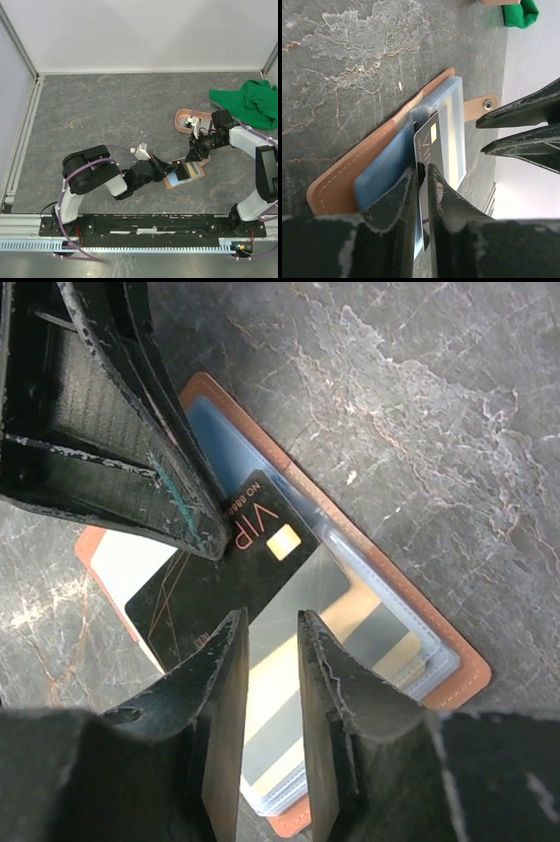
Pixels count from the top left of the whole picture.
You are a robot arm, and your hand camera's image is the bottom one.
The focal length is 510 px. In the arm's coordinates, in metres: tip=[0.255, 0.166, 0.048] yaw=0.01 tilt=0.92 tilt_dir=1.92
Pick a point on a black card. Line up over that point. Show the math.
Black card: pixel (217, 578)
Going straight down, the gripper lands at: (319, 604)
Gap right in the image: about -0.038 m
Gap up in the image: about 0.008 m
Image right, in the arm's axes = (cos(yaw), sin(yaw)) = (cos(0.01), sin(0.01)) = (1.000, 0.010)
Image up, in the arm's axes = (-sin(yaw), cos(yaw)) = (-0.010, 1.000)
Move = gap right * image right + gap up * image up = -0.038 * (1.000, 0.010) + 0.008 * (-0.010, 1.000) = (-0.038, 0.008) m
New position = tip + move = (0.255, 0.166) + (-0.038, 0.008) = (0.217, 0.174) m
Distance to move = sqrt((-0.038)^2 + 0.008^2) = 0.039 m
Lined up before moving (within 0.02 m)? 0.039 >= 0.02, so no
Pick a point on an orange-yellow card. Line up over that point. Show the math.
Orange-yellow card: pixel (372, 617)
Going straight down, the gripper lands at: (319, 604)
Gap right in the image: about 0.020 m
Gap up in the image: about -0.004 m
Image right, in the arm's axes = (cos(yaw), sin(yaw)) = (cos(0.01), sin(0.01)) = (1.000, 0.010)
Image up, in the arm's axes = (-sin(yaw), cos(yaw)) = (-0.010, 1.000)
Move = gap right * image right + gap up * image up = 0.020 * (1.000, 0.010) + (-0.004) * (-0.010, 1.000) = (0.020, -0.004) m
New position = tip + move = (0.255, 0.166) + (0.020, -0.004) = (0.275, 0.162) m
Distance to move = sqrt(0.020^2 + (-0.004)^2) = 0.02040 m
Lined up before moving (within 0.02 m)? 0.02040 >= 0.02, so no
